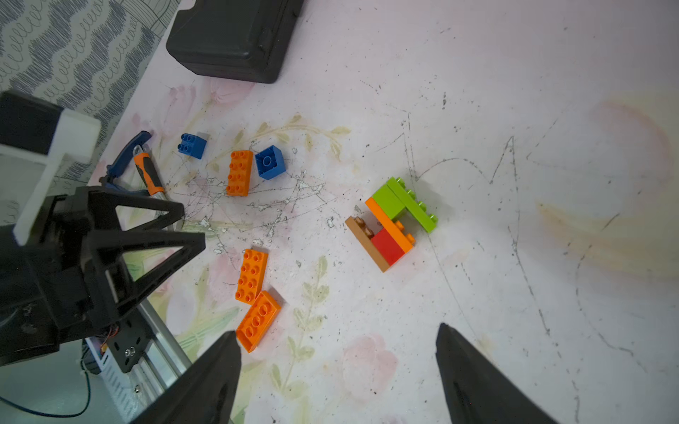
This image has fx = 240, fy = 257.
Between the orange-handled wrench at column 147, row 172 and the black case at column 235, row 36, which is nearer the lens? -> black case
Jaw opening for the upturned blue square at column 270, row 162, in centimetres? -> 3.9
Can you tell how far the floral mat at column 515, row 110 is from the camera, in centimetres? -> 24.4
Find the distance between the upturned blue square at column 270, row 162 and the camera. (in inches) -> 12.9
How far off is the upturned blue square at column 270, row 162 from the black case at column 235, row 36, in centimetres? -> 16.1
